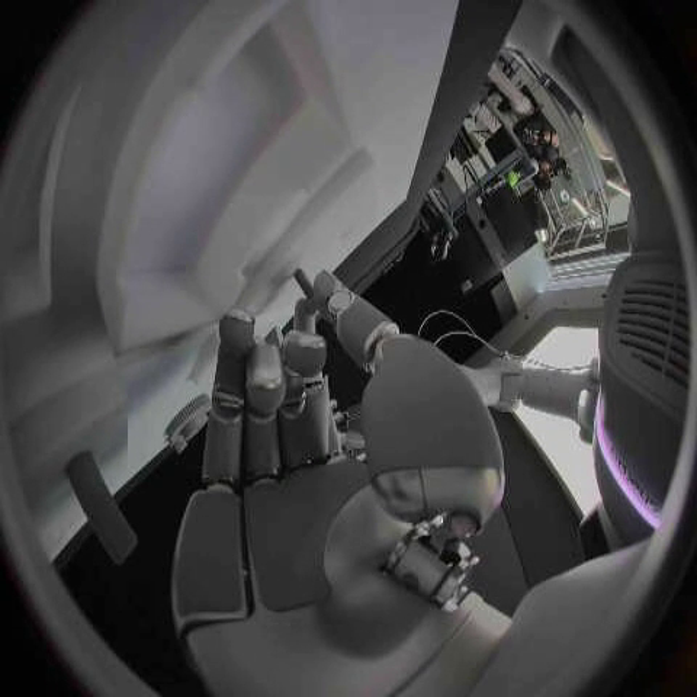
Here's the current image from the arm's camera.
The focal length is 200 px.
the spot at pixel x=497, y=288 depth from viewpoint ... 270.8 centimeters.
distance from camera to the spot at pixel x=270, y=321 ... 18.7 centimeters.
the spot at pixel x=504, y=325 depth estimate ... 273.9 centimeters.
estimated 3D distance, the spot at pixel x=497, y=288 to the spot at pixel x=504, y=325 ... 54.4 centimeters.
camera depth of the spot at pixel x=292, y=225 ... 9.0 centimeters.
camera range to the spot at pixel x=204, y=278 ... 6.7 centimeters.
